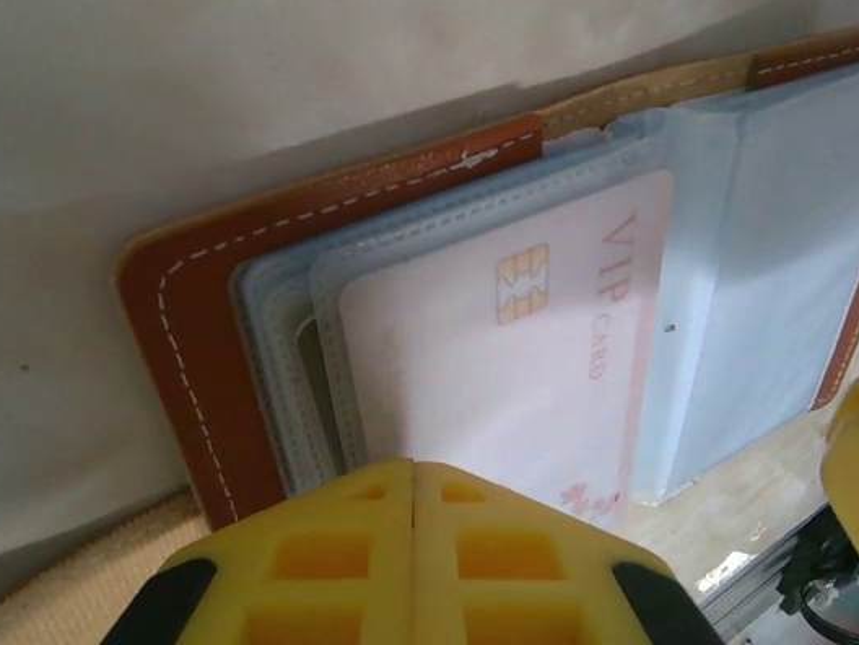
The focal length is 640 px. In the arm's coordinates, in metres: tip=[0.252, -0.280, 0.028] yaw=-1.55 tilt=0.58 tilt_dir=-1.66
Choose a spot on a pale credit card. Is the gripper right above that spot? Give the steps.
Pale credit card: pixel (501, 352)
Where the gripper would land: (365, 432)
Gap right in the image ≈ 0.015 m
Gap up in the image ≈ 0.019 m
Image right, in the arm's axes = (cos(yaw), sin(yaw)) = (cos(-1.55), sin(-1.55)) = (0.021, -1.000)
Image up, in the arm's axes = (-sin(yaw), cos(yaw)) = (1.000, 0.021)
Move = gap right × image right + gap up × image up = 0.015 × (0.021, -1.000) + 0.019 × (1.000, 0.021) = (0.019, -0.015) m
New position = tip + move = (0.252, -0.280) + (0.019, -0.015) = (0.271, -0.295) m
Length of the move = √(0.019² + (-0.015)²) = 0.024 m
Lined up (within 0.02 m)? 0.024 ≥ 0.02, so no
